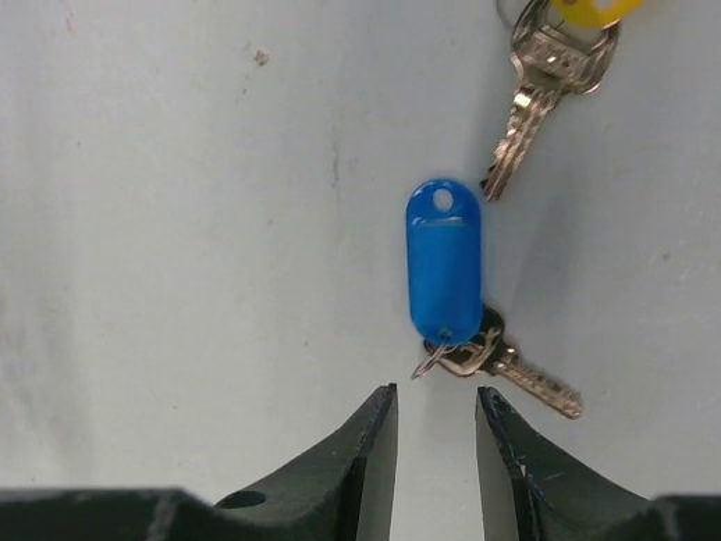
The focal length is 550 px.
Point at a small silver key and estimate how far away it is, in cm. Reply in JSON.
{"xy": [556, 63], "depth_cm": 13.4}
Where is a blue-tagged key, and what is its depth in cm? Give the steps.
Location: (441, 209)
Opposite edges: (442, 179), (446, 352)
Size in pixels = √((446 - 442)² + (352 - 179)²) = 173 px
True size ≈ 5.0 cm
Distance from the camera = focal length · true size / size in pixels = 550 · 5.0 / 173 = 15.9 cm
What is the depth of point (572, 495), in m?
0.077
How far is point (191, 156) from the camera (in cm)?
16.9
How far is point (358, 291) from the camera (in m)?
0.171
